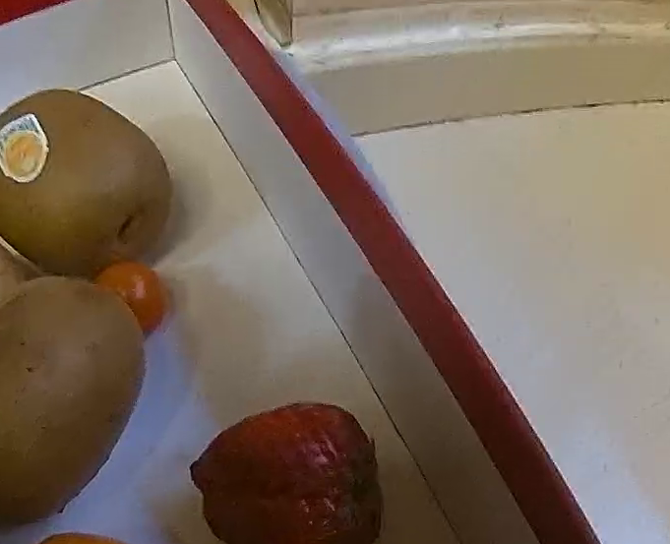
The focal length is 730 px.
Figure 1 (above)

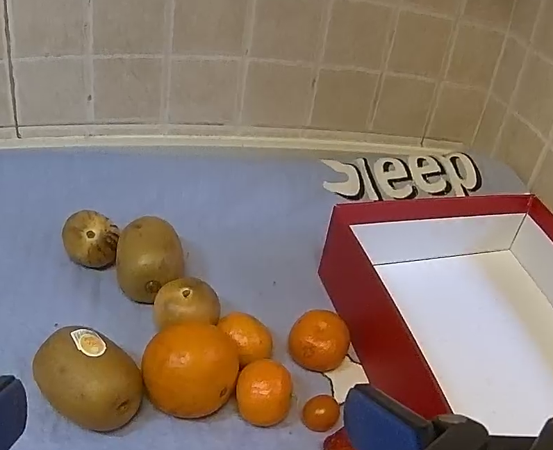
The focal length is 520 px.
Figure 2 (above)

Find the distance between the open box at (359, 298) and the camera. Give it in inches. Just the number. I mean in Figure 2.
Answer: 13.7
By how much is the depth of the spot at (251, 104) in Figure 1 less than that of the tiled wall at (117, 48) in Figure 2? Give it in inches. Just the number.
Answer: 8.2
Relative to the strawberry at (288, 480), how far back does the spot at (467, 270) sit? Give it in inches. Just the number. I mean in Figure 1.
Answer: 4.7
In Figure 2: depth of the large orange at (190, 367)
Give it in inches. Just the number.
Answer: 10.7
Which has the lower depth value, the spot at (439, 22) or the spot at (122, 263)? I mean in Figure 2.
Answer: spot at (122, 263)
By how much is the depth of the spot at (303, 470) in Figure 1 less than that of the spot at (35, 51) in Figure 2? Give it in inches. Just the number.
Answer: 10.1
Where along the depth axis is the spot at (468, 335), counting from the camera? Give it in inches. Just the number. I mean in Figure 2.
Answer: 15.1
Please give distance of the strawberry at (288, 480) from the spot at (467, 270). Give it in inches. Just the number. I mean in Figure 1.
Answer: 5.6
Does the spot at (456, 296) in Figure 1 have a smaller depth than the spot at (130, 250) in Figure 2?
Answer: yes
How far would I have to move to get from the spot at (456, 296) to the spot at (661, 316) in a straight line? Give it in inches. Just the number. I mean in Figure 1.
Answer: 3.4
